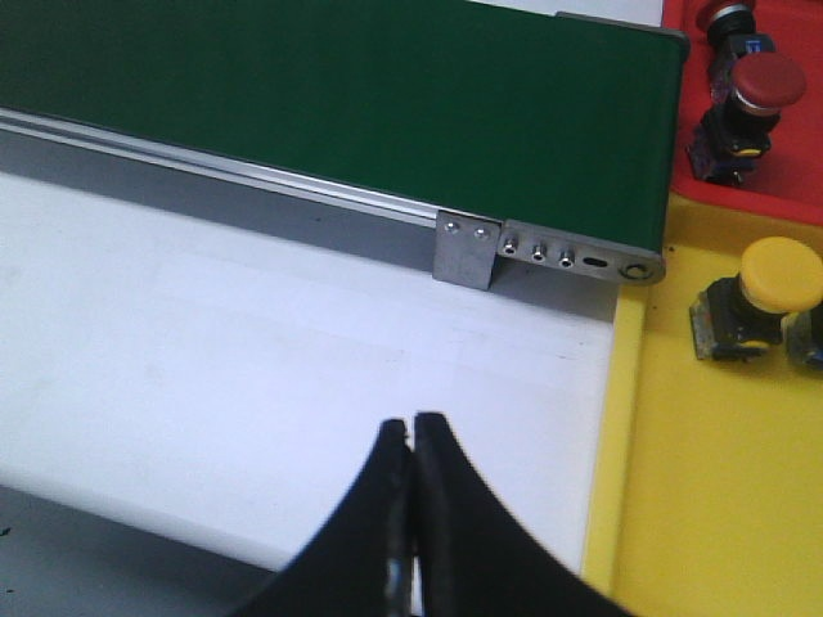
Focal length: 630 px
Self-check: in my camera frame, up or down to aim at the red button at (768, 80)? up
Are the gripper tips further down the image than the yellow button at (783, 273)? yes
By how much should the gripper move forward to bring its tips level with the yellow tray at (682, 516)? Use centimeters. about 15.8 centimetres
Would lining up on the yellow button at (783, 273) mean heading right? yes
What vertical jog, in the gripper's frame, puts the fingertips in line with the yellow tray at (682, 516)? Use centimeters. 14.1 centimetres down
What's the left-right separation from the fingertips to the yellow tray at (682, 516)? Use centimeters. 13.0 centimetres right
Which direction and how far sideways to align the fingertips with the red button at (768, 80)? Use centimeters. 18.8 centimetres right
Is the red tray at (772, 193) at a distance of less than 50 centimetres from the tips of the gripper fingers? yes
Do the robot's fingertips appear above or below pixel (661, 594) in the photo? above
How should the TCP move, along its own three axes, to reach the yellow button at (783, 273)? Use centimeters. 16.5 centimetres right, 2.2 centimetres down, 17.7 centimetres forward
